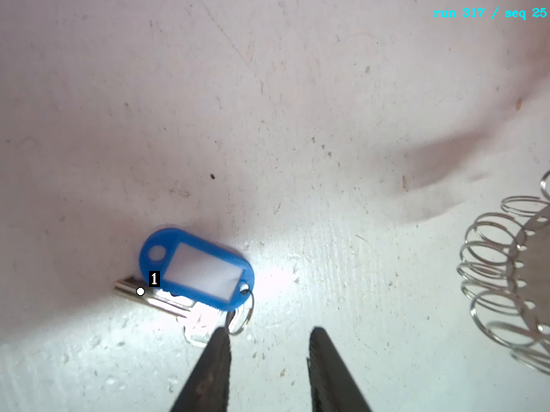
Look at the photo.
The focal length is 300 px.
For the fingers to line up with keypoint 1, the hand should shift 49 mm left.
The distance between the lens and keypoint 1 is 116 mm.
